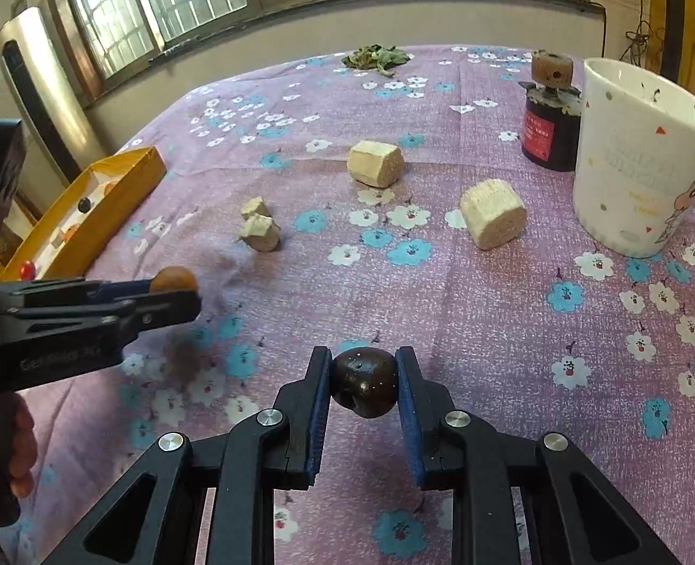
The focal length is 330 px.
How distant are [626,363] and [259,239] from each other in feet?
0.753

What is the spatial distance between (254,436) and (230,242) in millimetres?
193

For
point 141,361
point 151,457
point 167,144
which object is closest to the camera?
point 151,457

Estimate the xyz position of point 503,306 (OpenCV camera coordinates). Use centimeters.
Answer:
(8.2, 1.3, 15.8)

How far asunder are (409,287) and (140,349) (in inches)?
7.27

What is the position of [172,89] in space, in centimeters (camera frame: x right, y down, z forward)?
(-91.4, -97.8, 129.3)

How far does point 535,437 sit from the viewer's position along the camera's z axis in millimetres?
114

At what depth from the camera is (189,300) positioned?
0.551ft

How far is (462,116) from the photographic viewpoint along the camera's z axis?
28.9 cm

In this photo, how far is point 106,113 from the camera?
143.3cm

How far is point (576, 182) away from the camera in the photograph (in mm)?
171

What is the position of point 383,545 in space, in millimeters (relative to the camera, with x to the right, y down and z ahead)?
(14, 109, 102)

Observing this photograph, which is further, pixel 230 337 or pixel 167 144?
pixel 167 144

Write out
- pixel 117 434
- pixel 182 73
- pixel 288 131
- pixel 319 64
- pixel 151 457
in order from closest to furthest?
pixel 151 457 → pixel 117 434 → pixel 288 131 → pixel 319 64 → pixel 182 73

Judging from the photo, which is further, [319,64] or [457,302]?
[319,64]

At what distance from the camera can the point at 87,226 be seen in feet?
0.880

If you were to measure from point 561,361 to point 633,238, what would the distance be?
94 millimetres

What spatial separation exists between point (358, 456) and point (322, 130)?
1.012ft

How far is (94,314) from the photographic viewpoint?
0.362 ft

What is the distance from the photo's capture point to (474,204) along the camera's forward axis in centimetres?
17.1

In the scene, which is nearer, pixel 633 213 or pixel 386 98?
pixel 633 213

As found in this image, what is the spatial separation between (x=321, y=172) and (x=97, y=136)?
2332 millimetres

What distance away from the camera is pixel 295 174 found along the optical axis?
27.2cm
